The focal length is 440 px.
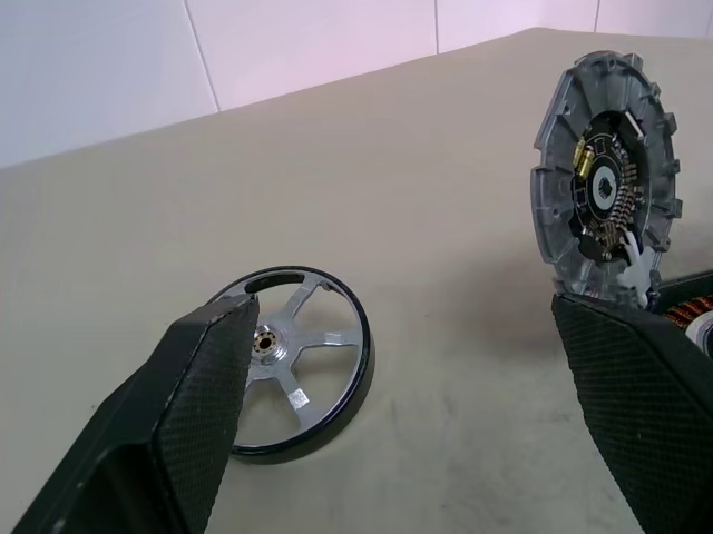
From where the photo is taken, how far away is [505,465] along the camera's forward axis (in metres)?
0.156

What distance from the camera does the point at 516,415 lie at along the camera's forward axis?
6.72 inches

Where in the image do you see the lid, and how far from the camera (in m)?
[607, 189], 0.168 m

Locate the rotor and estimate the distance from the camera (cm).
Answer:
[283, 336], 19.4 cm

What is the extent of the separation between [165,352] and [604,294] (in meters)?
0.154

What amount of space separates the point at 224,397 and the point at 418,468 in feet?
0.339

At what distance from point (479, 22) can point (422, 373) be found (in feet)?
2.636

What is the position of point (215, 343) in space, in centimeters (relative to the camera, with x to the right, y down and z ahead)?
(-2.5, 1.2, 7.7)

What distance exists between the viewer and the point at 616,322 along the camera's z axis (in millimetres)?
77

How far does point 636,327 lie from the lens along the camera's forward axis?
73 mm

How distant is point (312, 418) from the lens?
0.171 m

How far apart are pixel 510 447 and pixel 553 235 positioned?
3.08 inches

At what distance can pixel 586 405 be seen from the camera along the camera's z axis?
0.291ft

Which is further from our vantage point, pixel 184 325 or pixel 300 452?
pixel 300 452

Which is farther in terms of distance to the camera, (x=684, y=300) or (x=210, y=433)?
(x=684, y=300)

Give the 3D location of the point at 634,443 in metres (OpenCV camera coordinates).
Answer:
(0.046, 0.028, 0.073)

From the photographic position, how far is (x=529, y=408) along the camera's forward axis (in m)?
0.172

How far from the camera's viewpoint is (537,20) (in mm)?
848

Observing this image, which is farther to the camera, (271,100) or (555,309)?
(271,100)
